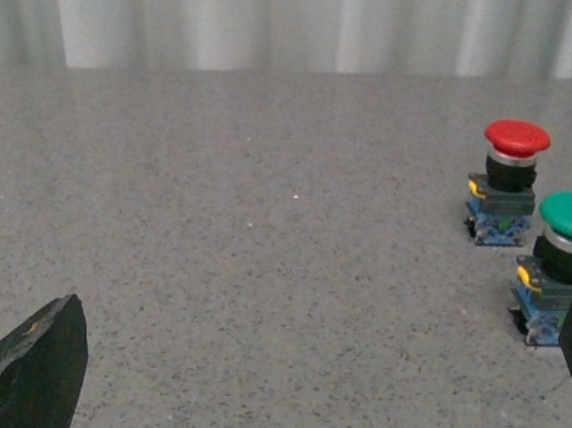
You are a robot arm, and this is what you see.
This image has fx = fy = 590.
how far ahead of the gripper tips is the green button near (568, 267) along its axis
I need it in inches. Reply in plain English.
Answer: 5.7 in.
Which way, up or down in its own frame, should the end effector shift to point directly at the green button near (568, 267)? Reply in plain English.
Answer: Go down.
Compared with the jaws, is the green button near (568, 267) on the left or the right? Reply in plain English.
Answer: Right, that's it.
